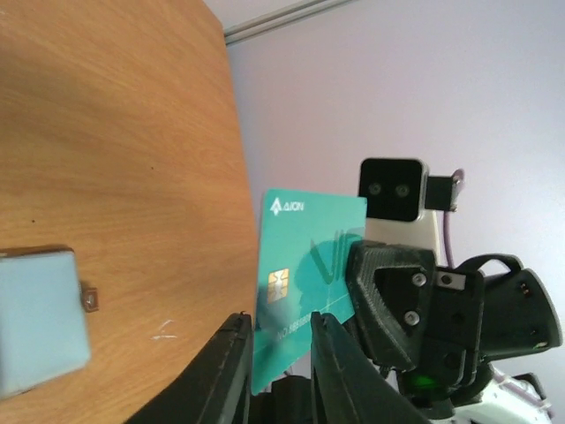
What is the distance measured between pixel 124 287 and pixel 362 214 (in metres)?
0.311

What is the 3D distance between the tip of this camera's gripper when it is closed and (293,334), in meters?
0.011

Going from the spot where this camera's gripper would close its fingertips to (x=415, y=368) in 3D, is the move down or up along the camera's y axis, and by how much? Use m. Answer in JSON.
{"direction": "down", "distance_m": 0.050}

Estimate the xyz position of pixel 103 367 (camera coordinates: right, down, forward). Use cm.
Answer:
(-16.8, 15.0, 32.6)

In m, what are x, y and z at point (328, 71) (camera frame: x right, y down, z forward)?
(0.113, -0.315, 0.790)

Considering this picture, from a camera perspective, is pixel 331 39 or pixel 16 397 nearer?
pixel 16 397

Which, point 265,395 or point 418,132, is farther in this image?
point 418,132

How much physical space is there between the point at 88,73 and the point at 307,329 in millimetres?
396

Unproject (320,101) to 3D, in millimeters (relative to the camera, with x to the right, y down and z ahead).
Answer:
(93, -249, 793)

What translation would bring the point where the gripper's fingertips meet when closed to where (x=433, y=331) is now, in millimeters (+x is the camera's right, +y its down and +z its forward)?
(87, 36, 100)

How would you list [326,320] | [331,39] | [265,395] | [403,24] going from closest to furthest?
1. [326,320]
2. [265,395]
3. [403,24]
4. [331,39]

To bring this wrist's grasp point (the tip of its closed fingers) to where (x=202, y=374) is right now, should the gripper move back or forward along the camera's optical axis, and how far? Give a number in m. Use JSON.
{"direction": "back", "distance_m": 0.034}

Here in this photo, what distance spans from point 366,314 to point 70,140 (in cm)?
33.1

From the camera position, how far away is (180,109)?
561mm

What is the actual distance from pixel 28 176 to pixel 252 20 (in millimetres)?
707

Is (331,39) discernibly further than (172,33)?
Yes

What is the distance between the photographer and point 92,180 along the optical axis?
0.357 metres

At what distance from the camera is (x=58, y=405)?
278mm

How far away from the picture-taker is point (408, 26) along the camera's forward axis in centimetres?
74.1

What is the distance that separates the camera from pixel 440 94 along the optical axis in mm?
716

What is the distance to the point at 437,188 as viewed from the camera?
0.718 ft

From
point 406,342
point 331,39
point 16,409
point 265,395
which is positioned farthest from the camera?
point 331,39

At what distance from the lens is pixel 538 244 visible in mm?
644

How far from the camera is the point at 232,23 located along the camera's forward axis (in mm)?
838

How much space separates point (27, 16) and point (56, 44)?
31 millimetres

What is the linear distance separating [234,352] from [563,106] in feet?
2.674

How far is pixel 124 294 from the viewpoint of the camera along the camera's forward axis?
0.369 metres
